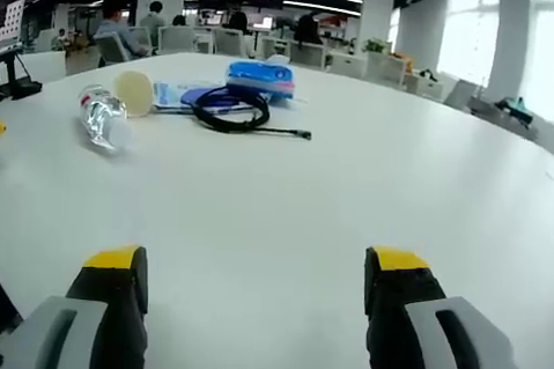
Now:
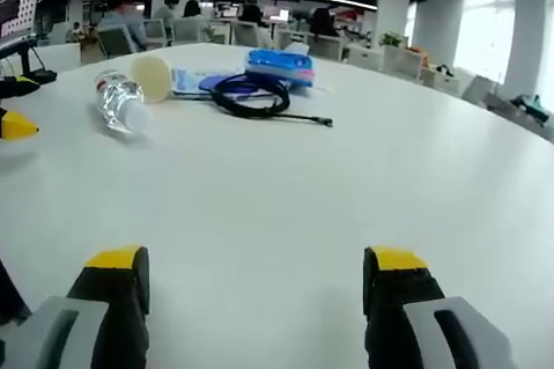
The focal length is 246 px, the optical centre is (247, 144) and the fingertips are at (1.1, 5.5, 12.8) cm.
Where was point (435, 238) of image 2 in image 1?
[428, 241]
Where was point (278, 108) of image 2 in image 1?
[257, 121]
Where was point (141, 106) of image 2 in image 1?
[124, 122]
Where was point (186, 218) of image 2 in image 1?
[170, 230]
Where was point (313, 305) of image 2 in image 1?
[307, 314]
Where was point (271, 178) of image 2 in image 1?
[250, 192]
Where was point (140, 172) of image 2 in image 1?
[124, 187]
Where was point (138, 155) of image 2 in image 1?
[122, 169]
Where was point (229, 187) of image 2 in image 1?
[210, 202]
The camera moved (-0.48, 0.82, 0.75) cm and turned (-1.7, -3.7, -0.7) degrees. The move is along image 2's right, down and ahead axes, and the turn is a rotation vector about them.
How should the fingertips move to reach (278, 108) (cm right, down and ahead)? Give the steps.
Match in image 1: (257, 121)
Lens distortion: small
Corrected for the turn = (257, 121) rotated by (1.7, 3.7, 0.7) degrees = (273, 114)
Disparity in y = 114 - 108 = 6 px, too small to triangulate
Depth by eye ≈ 34.6 cm
Right of the camera = (x - centre x) · depth / focal length = (278 - 247) · 34.6 / 246 = 4.4 cm
Down from the camera = (y - centre y) · depth / focal length = (108 - 144) · 34.6 / 246 = -5.1 cm
From the fingertips = (right, down, depth) - fingertips = (4.4, -5.1, 34.6) - (1.1, 5.5, 12.8) = (3.3, -10.6, 21.8) cm
Between the fingers? no
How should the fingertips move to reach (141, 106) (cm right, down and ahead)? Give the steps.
Match in image 1: (124, 122)
Lens distortion: too large to triangulate
Depth by eye ≈ 25.0 cm
Right of the camera ≈ -11.7 cm
Down from the camera ≈ -4.1 cm
From the fingertips = (right, down, depth) - fingertips = (-11.7, -4.1, 25.0) - (1.1, 5.5, 12.8) = (-12.8, -9.6, 12.2) cm
Between the fingers? no
